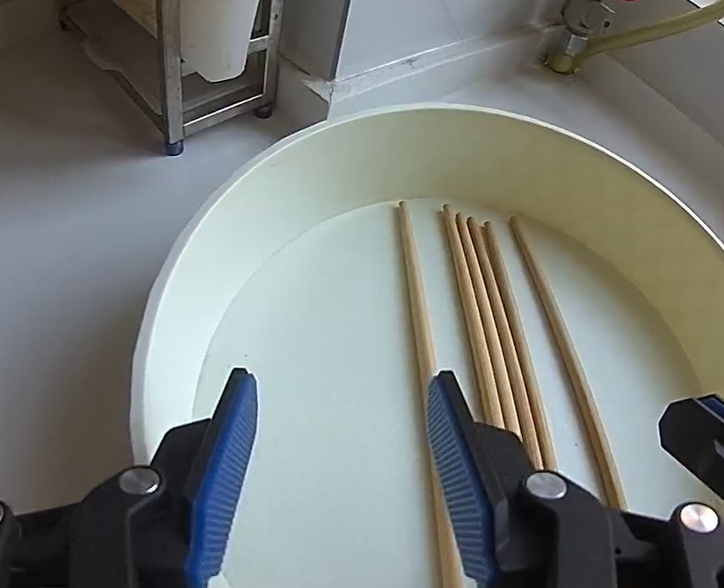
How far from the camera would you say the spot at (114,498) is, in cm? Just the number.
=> 7.3
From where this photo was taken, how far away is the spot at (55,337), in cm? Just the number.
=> 22.5
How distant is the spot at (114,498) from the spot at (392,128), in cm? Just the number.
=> 21.0
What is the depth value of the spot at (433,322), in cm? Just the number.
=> 24.4
